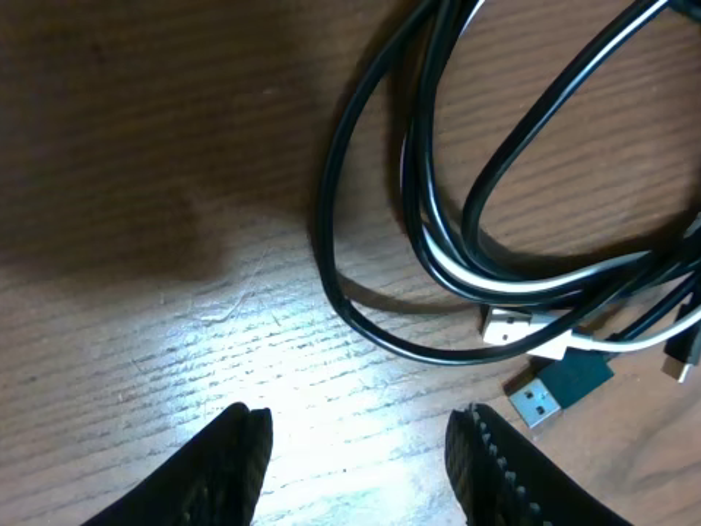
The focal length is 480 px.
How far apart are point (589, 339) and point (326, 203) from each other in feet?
0.331

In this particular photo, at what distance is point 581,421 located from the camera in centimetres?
17.5

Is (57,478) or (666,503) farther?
(666,503)

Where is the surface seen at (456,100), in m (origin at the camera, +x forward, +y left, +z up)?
(0.129, -0.029, 0.044)

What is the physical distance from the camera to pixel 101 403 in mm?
127

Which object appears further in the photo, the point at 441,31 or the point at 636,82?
the point at 636,82

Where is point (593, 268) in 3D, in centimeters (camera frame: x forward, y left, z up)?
(15.1, -7.9, -0.2)

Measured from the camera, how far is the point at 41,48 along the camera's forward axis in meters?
0.103

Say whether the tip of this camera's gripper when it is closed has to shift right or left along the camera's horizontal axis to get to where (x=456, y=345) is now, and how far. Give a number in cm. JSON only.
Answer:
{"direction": "right", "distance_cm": 3.3}

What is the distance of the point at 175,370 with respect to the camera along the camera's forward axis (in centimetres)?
13.0

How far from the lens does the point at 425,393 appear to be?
0.153 m

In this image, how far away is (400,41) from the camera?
0.119 metres

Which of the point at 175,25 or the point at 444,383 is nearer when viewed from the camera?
the point at 175,25

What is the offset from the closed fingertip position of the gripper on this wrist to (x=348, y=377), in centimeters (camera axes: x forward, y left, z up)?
(4.9, 0.2, -0.1)

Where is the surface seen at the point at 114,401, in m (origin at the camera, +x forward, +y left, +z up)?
(0.128, 0.063, -0.037)

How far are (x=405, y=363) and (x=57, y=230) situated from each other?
0.332 feet

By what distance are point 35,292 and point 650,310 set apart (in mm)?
189

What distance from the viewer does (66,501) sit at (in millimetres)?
132

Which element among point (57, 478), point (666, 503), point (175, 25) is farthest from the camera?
point (666, 503)

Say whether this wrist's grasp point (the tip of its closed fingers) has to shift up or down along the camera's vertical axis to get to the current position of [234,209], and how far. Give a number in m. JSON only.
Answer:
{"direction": "up", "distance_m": 0.047}

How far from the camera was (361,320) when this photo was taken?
0.136 meters

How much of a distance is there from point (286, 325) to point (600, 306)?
101 millimetres

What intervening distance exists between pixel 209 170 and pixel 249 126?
15 millimetres

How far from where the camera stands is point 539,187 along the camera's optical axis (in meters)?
0.143

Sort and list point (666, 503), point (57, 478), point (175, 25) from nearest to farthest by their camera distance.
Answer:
point (175, 25) < point (57, 478) < point (666, 503)

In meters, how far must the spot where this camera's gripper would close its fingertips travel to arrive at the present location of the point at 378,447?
0.065

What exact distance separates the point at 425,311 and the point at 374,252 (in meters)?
0.026
